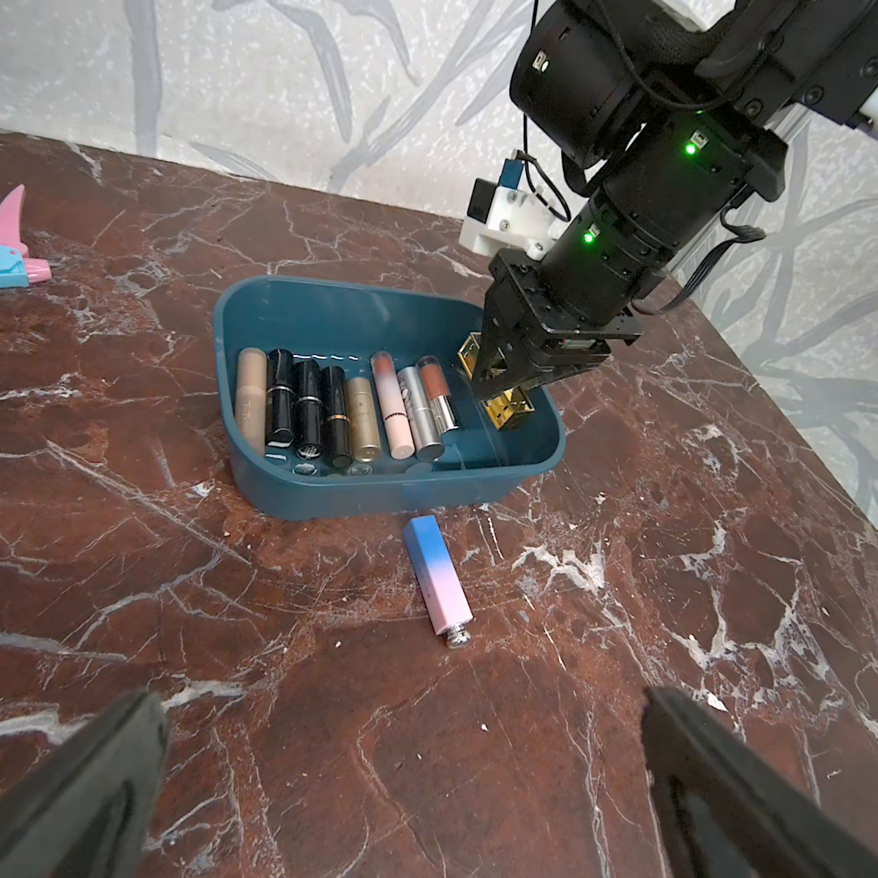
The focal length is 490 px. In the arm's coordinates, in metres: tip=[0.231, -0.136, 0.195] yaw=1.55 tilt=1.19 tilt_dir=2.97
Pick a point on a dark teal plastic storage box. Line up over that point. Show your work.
Dark teal plastic storage box: at (385, 502)
Spot straight below the gripper: (258, 810)
Offset right in the picture ≈ 0.050 m
Offset up in the picture ≈ 0.151 m
Picture right, in the arm's axes = (cos(yaw), sin(yaw)) = (cos(1.55), sin(1.55)) = (0.021, 1.000)
Picture up, in the arm's axes = (-sin(yaw), cos(yaw)) = (-1.000, 0.021)
Move = offset right × picture right + offset up × picture up = 0.050 × (0.021, 1.000) + 0.151 × (-1.000, 0.021) = (-0.150, 0.053) m
New position = tip + move = (0.231, -0.136) + (-0.150, 0.053) = (0.081, -0.083) m
Distance to move = √((-0.150)² + 0.053²) = 0.159 m
Lined up before moving (within 0.02 m)? 0.159 ≥ 0.02, so no
